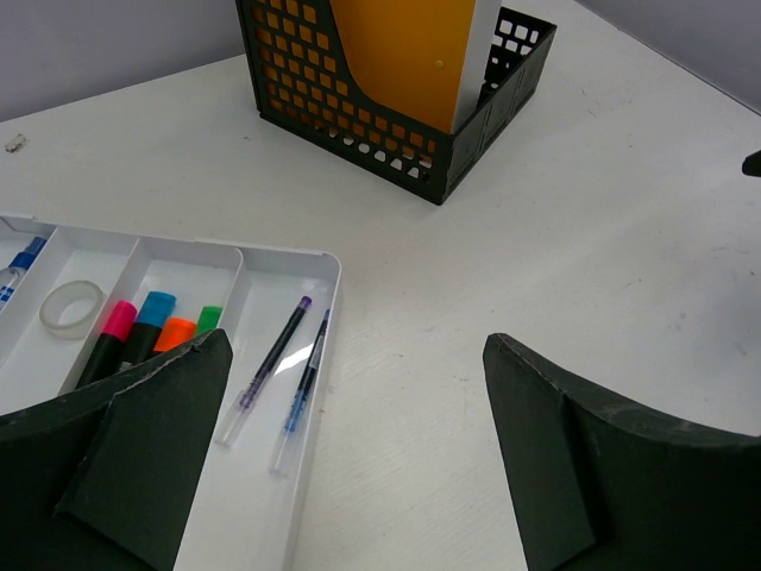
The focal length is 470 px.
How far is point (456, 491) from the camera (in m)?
0.343
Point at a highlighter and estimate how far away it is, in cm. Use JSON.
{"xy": [157, 308], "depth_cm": 40.0}
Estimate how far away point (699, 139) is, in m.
0.566
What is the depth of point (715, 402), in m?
0.383
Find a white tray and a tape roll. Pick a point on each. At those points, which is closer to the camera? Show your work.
White tray: pixel (241, 528), depth ≈ 32.5 cm
Tape roll: pixel (80, 290), depth ≈ 41.1 cm
Compare the depths: 32.5 < 41.1
Closer to the camera: white tray
